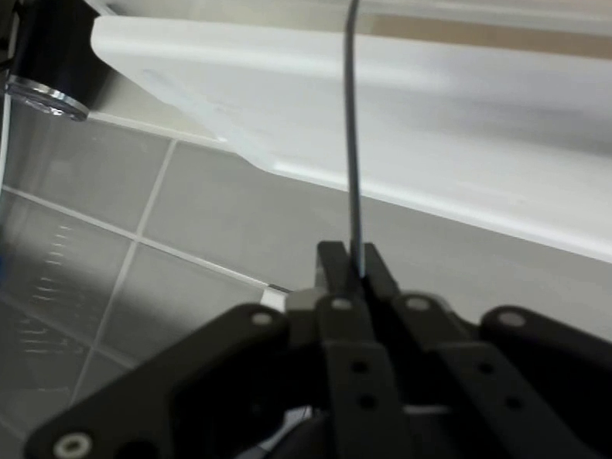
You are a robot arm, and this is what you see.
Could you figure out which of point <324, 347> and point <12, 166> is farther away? Point <12, 166>.
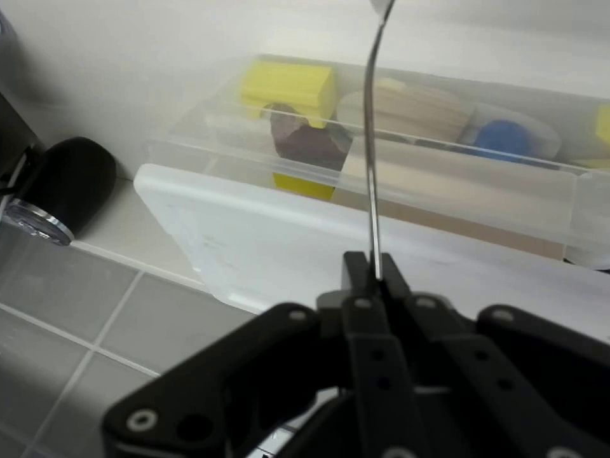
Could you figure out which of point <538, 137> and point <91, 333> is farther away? Point <91, 333>.
